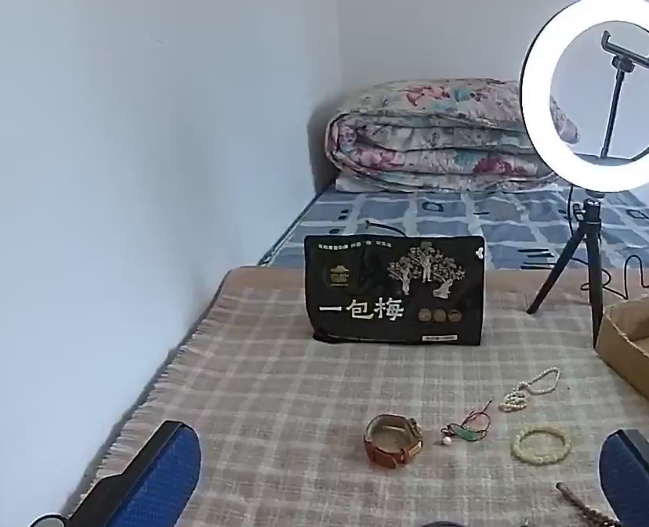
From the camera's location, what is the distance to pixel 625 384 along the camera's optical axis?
495mm

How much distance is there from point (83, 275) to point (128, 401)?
0.580 feet

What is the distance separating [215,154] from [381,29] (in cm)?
116.4

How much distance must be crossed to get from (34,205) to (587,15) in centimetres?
62.1

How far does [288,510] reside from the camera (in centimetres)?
40.5

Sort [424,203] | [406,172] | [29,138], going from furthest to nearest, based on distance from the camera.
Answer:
[406,172]
[424,203]
[29,138]

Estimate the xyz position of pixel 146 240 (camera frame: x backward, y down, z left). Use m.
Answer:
(-0.620, -0.033, 0.241)

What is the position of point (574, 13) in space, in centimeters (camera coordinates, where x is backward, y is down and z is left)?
(-44.1, -29.1, -27.0)

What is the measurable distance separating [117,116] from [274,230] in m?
0.64

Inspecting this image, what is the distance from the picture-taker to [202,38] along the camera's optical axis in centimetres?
72.2

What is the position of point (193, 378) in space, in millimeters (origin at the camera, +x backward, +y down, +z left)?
(-611, 149, 176)

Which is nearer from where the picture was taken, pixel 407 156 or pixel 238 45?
pixel 238 45

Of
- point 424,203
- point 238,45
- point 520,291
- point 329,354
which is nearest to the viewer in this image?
point 329,354

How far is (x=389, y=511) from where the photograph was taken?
39.3 cm

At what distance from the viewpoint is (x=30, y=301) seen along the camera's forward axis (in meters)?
0.41

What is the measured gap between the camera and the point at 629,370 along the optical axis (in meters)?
0.49

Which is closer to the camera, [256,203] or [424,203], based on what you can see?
[256,203]

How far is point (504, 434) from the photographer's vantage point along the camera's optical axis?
461 mm

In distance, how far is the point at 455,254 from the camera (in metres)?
0.60

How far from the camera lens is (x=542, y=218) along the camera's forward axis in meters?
1.15

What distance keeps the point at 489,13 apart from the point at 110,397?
1.72 m

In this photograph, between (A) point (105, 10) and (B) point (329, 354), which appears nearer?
(A) point (105, 10)

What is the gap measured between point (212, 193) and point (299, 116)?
0.57 metres
